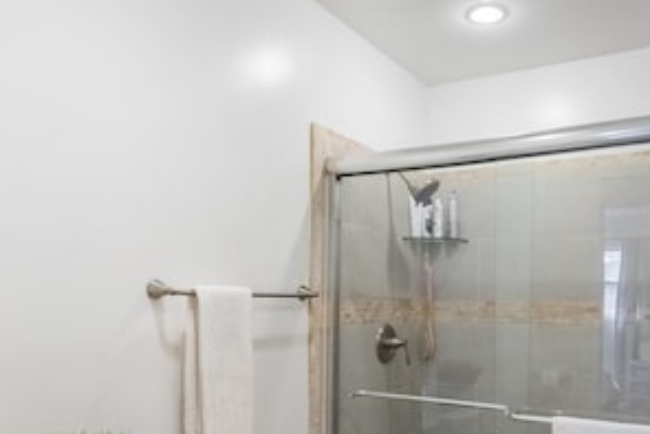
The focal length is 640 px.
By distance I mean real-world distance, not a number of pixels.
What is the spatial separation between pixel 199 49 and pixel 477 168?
0.94 m

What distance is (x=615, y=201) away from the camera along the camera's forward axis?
6.62ft

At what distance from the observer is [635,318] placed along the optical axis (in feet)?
6.41

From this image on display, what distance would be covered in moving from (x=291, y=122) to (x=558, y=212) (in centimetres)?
95

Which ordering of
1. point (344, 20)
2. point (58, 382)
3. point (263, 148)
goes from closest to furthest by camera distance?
point (58, 382), point (263, 148), point (344, 20)

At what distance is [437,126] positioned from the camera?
3.10 m

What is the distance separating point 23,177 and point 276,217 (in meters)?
0.77

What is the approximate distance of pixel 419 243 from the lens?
7.84ft

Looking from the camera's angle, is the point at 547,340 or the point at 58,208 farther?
the point at 547,340

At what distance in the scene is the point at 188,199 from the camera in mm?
1800

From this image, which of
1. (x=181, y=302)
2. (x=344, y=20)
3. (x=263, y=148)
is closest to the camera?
(x=181, y=302)

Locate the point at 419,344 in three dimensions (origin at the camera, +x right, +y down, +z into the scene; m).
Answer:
(0.37, 0.49, 2.37)

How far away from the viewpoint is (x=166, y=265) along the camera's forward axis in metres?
1.72

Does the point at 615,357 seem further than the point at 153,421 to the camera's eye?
Yes

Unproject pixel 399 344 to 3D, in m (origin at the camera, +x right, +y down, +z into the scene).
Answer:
(0.29, 0.49, 2.37)

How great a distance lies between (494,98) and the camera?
295 cm

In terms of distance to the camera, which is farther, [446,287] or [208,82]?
[446,287]

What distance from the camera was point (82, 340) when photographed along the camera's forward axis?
4.99 feet

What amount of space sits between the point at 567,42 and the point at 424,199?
91cm

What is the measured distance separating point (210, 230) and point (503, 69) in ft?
5.49

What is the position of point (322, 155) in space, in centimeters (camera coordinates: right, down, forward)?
(1, -20, 230)

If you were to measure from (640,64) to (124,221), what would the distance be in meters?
2.10

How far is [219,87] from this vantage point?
1.94 m
